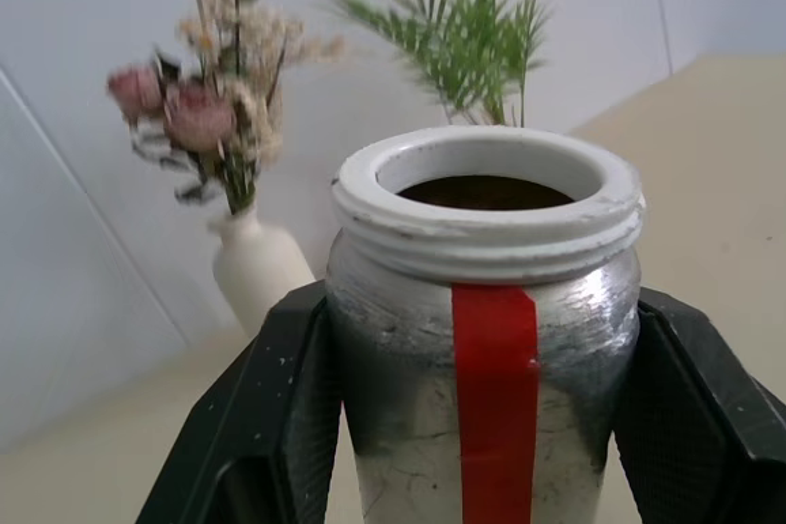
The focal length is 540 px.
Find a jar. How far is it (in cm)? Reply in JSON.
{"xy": [484, 272], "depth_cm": 6.4}
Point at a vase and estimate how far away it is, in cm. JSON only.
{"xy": [259, 266], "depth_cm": 48.1}
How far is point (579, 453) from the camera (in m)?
0.07
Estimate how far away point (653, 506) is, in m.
0.08
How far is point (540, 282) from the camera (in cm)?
6.5
